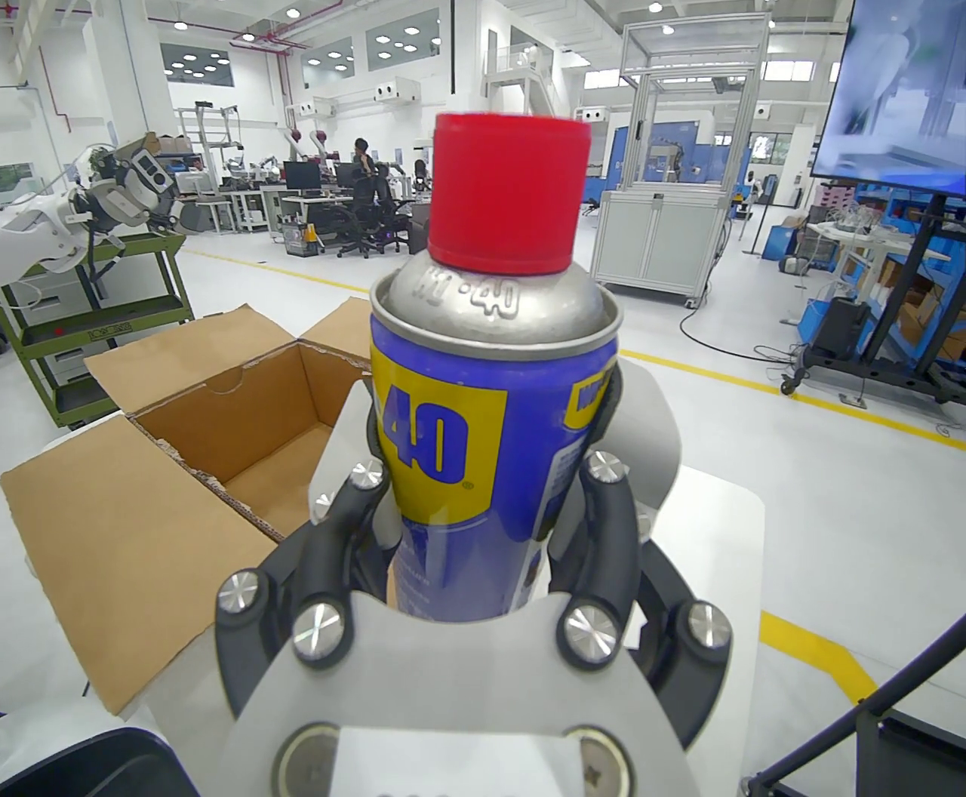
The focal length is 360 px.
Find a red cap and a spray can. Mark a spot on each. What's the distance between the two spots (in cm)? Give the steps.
Red cap: pixel (508, 178), depth ≈ 6.5 cm
Spray can: pixel (494, 339), depth ≈ 7.2 cm
Difference across the image ≈ 2.9 cm
Depth difference = 7.2 - 6.5 = 0.7 cm
Total distance = √(difference across the image² + depth difference²) = √(2.9² + 0.7²) = 3.0 cm
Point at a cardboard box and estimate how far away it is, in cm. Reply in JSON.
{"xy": [132, 518], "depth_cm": 26.2}
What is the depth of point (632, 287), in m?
3.22
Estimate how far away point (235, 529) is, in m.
0.26
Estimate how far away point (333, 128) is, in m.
5.85
